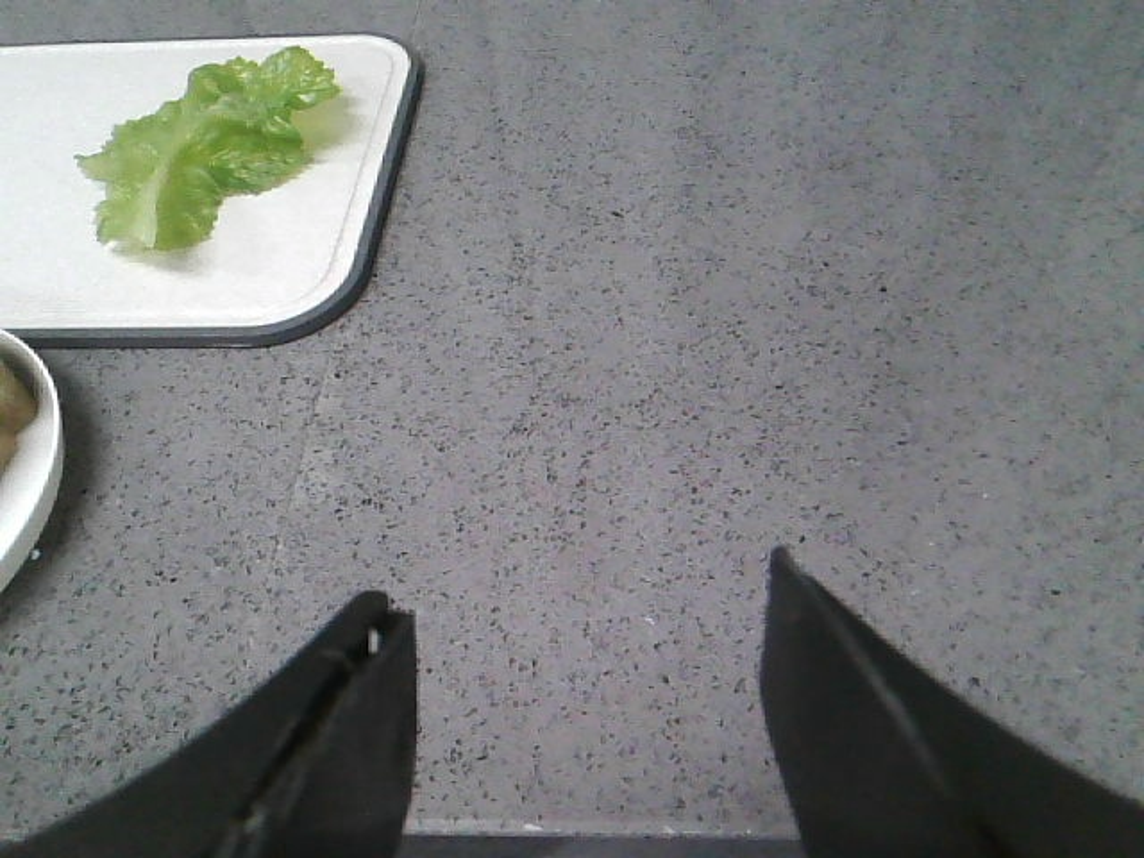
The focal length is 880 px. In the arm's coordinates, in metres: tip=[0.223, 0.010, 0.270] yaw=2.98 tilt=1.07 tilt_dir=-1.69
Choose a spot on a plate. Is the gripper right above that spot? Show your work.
Plate: at (29, 481)
Going straight down, the gripper lands: below the picture
Offset right in the picture ≈ -0.218 m
Offset up in the picture ≈ 0.143 m
Picture right, in the arm's axes = (cos(yaw), sin(yaw)) = (cos(2.98), sin(2.98)) = (-0.987, 0.161)
Picture up, in the arm's axes = (-sin(yaw), cos(yaw)) = (-0.161, -0.987)
Move = offset right * picture right + offset up * picture up = -0.218 * (-0.987, 0.161) + 0.143 * (-0.161, -0.987) = (0.192, -0.176) m
Goal = tip + move = (0.223, 0.010) + (0.192, -0.176) = (0.415, -0.166) m
Distance to move = sqrt(0.192^2 + (-0.176)^2) = 0.260 m
Lined up (within 0.02 m)? 0.260 >= 0.02, so no
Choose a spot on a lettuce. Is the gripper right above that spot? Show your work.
Lettuce: at (220, 142)
Going straight down, the gripper lands: below the picture
Offset right in the picture ≈ -0.187 m
Offset up in the picture ≈ 0.335 m
Picture right, in the arm's axes = (cos(yaw), sin(yaw)) = (cos(2.98), sin(2.98)) = (-0.987, 0.161)
Picture up, in the arm's axes = (-sin(yaw), cos(yaw)) = (-0.161, -0.987)
Move = offset right * picture right + offset up * picture up = -0.187 * (-0.987, 0.161) + 0.335 * (-0.161, -0.987) = (0.131, -0.361) m
Goal = tip + move = (0.223, 0.010) + (0.131, -0.361) = (0.354, -0.351) m
Distance to move = sqrt(0.131^2 + (-0.361)^2) = 0.384 m
Lined up (within 0.02 m)? 0.384 >= 0.02, so no
